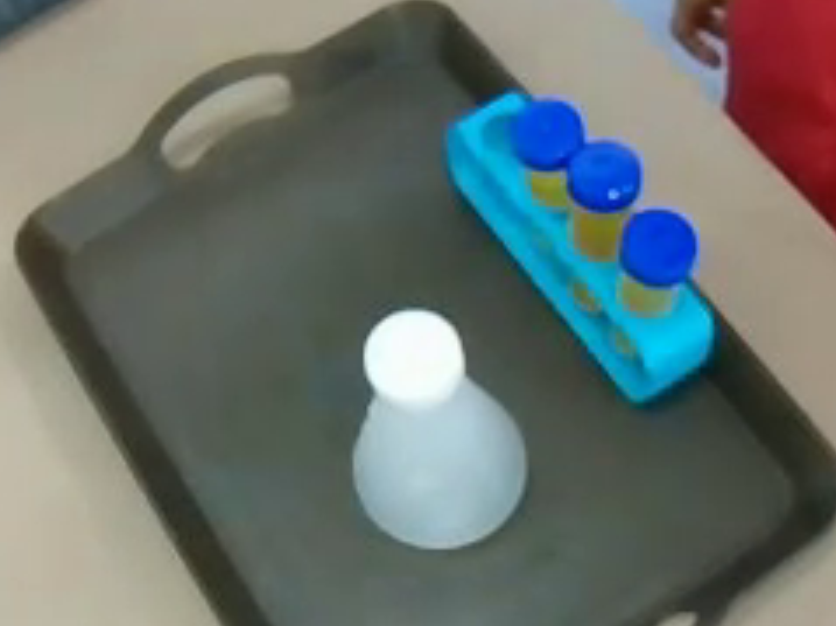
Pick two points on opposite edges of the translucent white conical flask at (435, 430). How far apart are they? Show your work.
Actual size ≈ 7.1 cm
Opposite edges: (362, 430), (519, 430)
Size in the image = 519 − 362 = 157 px
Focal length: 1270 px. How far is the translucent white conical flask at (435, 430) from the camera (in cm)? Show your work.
Distance from the camera = focal length × actual size ÷ size in the image = 1270 × 7.1 ÷ 157 = 57.4 cm
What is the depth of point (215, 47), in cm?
75.6
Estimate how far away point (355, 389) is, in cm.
64.6
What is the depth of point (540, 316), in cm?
65.7
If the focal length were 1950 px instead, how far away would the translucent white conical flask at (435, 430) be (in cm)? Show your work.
Distance from the camera = focal length × actual size ÷ size in the image = 1950 × 7.1 ÷ 157 = 88.2 cm
